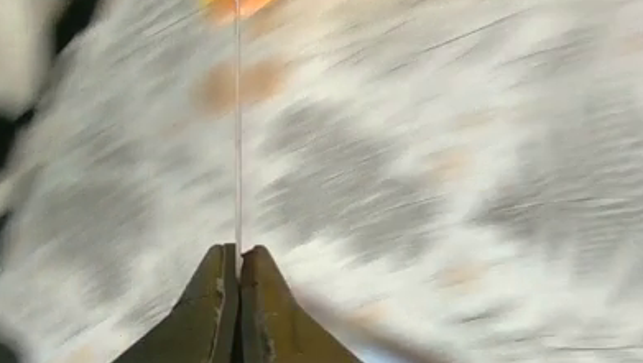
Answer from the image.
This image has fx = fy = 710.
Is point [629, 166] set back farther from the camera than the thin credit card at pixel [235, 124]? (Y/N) N
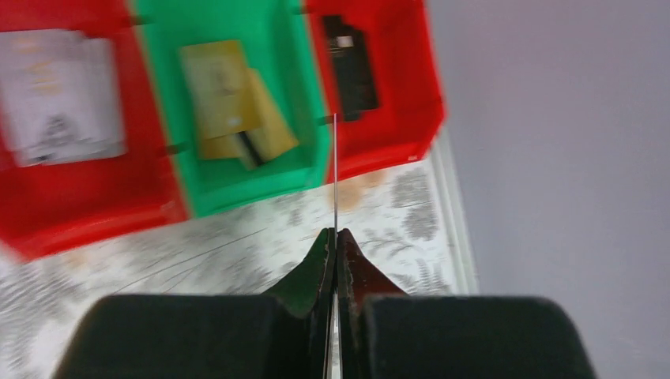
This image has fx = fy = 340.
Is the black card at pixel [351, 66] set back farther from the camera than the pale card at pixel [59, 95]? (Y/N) Y
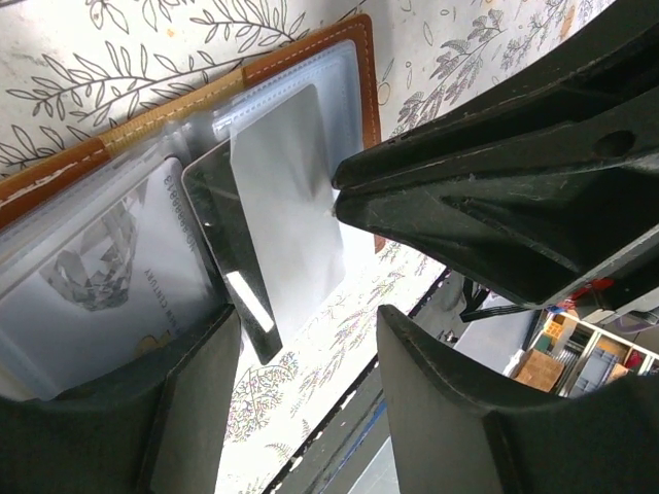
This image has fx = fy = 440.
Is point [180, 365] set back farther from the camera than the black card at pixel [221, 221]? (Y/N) N
